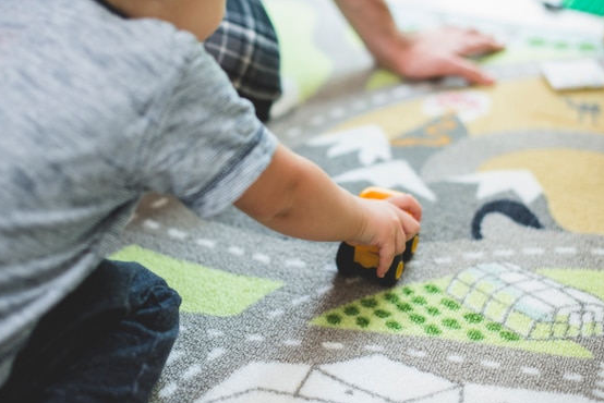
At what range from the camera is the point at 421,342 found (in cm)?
77

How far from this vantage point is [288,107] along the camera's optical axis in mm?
1210

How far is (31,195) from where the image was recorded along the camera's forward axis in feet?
1.68

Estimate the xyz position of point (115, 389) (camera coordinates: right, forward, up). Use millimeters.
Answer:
(-184, 619, -185)

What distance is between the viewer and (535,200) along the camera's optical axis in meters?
0.98

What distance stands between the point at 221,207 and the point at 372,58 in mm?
865

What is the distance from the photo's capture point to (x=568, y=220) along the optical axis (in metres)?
0.94

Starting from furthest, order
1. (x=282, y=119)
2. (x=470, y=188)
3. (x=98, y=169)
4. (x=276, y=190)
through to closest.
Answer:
(x=282, y=119) > (x=470, y=188) > (x=276, y=190) > (x=98, y=169)

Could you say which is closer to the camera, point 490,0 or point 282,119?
point 282,119

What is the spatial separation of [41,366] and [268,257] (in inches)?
14.6

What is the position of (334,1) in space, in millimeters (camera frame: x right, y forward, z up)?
(66, 1279, 410)

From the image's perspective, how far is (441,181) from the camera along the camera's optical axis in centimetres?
102

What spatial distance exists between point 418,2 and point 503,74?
0.39 m

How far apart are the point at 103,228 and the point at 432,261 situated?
0.48 m

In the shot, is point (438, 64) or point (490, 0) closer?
point (438, 64)

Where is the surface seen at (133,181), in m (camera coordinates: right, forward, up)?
(-0.15, 0.55, 0.02)

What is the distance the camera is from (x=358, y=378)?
73cm

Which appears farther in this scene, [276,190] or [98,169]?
[276,190]

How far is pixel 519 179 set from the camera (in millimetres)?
1021

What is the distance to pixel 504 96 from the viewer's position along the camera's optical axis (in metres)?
1.21

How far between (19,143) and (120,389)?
0.87 ft

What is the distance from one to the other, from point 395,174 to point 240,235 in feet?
0.92

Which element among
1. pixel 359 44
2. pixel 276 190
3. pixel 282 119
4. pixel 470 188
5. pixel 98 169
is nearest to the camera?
pixel 98 169
